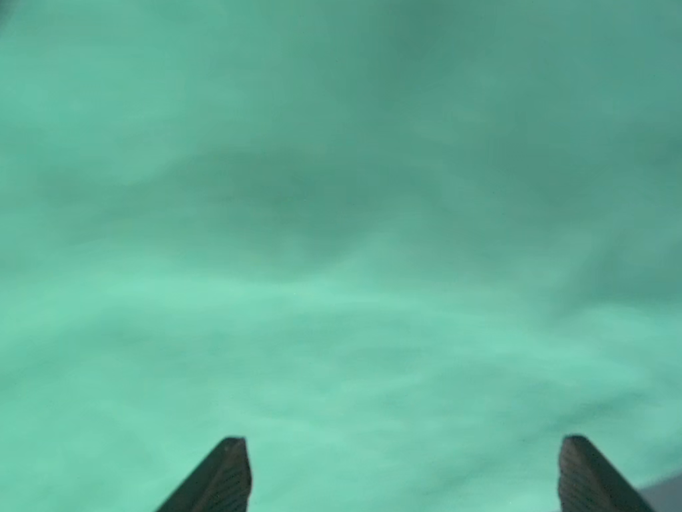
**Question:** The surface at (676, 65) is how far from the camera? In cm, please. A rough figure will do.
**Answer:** 11cm

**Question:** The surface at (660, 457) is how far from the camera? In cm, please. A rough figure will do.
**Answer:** 14cm

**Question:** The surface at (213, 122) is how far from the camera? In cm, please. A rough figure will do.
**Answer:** 14cm

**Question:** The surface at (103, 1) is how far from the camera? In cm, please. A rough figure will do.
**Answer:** 14cm

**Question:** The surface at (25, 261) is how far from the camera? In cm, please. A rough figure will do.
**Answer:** 18cm

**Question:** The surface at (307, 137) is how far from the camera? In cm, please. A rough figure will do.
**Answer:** 14cm

